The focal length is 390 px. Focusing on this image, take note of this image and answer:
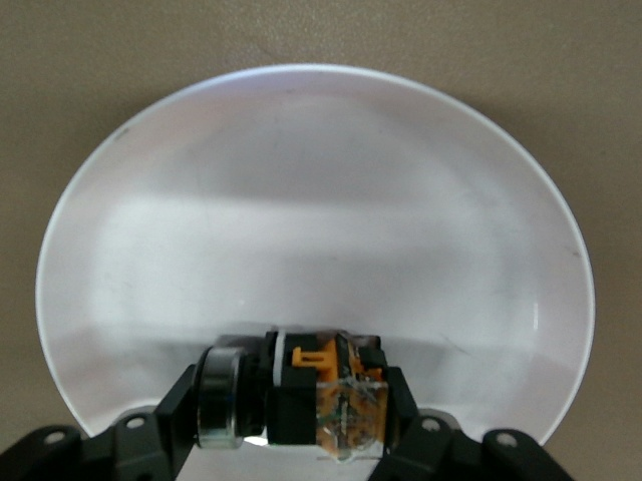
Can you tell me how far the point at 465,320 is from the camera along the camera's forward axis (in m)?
0.141

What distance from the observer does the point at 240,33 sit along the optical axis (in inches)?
4.46

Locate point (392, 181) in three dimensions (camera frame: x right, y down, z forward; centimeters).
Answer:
(2.2, -2.0, 12.6)

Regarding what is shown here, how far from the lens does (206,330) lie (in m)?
0.147

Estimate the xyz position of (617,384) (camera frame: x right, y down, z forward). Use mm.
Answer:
(117, 57, 153)

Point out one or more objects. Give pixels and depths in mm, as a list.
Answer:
- orange switch [300,396]: 125 mm

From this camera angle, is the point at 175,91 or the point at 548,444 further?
the point at 548,444

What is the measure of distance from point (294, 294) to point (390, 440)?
59 millimetres

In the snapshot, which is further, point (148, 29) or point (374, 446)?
point (374, 446)

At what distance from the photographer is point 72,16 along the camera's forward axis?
113 mm

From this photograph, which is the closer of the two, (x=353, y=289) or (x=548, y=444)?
(x=353, y=289)

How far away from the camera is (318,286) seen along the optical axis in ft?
0.456

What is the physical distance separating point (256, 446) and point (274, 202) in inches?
4.38

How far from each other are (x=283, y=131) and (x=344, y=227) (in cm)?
3.7

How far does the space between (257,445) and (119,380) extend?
0.210ft

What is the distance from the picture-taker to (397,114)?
115mm

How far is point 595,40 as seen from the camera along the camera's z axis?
111mm

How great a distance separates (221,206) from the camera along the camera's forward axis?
0.429ft
